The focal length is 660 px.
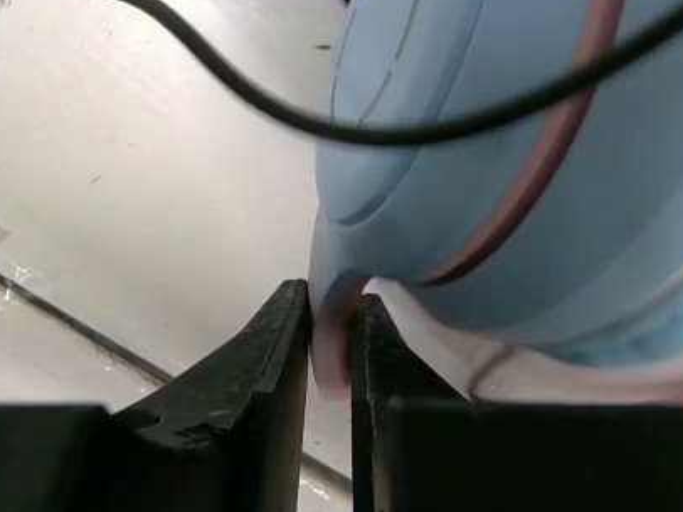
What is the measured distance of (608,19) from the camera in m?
0.080

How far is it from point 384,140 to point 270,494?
2.15 inches

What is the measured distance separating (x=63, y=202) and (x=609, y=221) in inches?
6.40

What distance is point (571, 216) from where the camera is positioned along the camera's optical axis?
0.086 meters

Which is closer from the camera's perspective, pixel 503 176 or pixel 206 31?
pixel 503 176

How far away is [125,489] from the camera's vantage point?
4.6 centimetres

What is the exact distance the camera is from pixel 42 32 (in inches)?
6.38

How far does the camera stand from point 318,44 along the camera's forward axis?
15.7cm

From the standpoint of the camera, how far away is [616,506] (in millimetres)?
31

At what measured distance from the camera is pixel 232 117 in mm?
172

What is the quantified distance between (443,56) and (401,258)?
0.105 feet

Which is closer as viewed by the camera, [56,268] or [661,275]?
[661,275]

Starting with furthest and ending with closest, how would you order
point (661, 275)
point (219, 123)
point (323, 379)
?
point (219, 123), point (323, 379), point (661, 275)

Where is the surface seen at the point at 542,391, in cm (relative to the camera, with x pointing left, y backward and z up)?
(-6.2, -20.4, -4.2)

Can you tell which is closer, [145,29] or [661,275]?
[661,275]

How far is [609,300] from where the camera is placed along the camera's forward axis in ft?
0.285

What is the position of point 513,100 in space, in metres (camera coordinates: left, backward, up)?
(-0.022, -0.085, 0.020)

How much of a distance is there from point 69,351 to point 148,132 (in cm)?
9.7

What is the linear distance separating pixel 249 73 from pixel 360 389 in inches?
3.88

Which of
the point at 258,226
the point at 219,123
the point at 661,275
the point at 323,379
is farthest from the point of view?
the point at 258,226

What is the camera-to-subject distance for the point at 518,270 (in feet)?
0.306

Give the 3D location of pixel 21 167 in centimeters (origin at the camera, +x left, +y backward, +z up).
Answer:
(9.2, -18.9, 2.5)

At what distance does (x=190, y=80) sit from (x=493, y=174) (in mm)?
102
